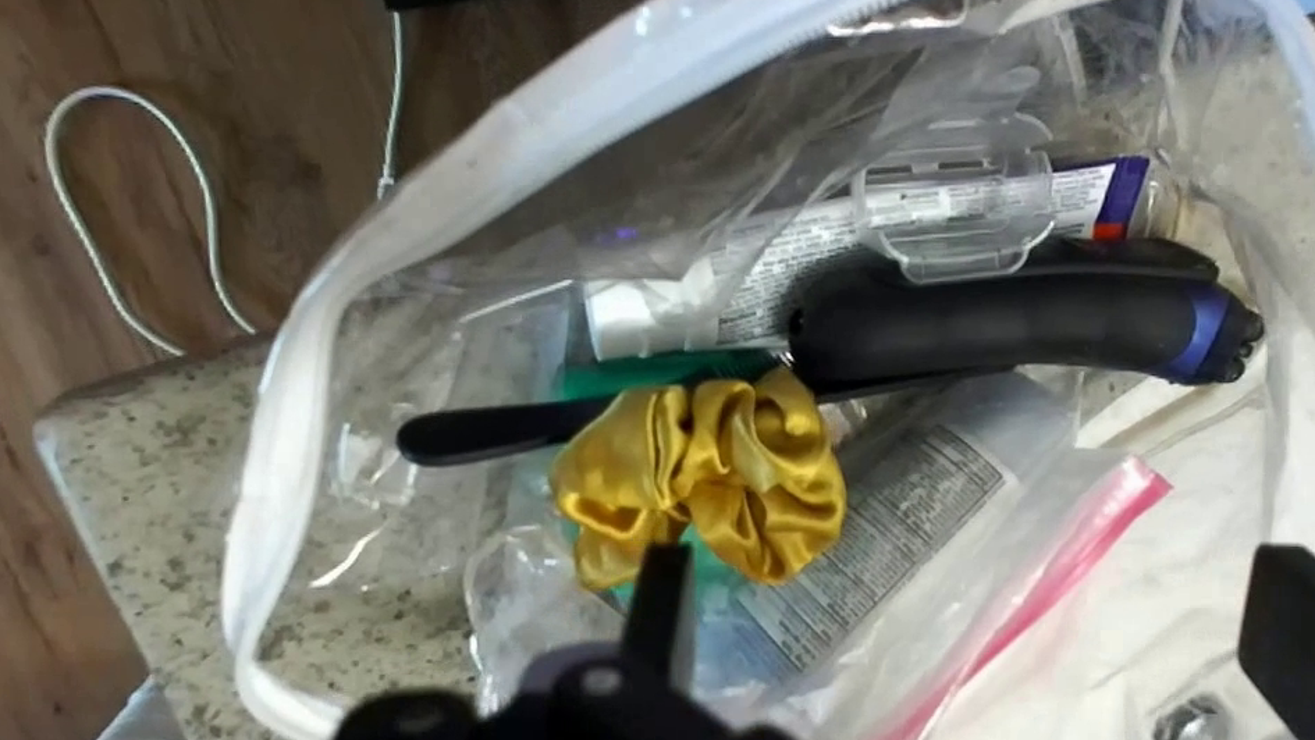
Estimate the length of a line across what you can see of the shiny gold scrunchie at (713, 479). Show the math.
Actual size ≈ 8.2 cm
Edges: (557, 508), (840, 467)
Size in the image = √((840 - 557)² + (508 - 467)²) = 286 px
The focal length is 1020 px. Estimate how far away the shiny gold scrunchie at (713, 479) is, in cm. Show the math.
Distance from the camera = focal length · actual size / size in the image = 1020 · 8.2 / 286 = 29.2 cm
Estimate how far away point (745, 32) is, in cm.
16.1
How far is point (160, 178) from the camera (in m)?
1.060
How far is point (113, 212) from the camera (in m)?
1.061
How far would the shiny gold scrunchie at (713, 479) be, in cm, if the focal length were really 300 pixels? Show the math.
Distance from the camera = focal length · actual size / size in the image = 300 · 8.2 / 286 = 8.6 cm
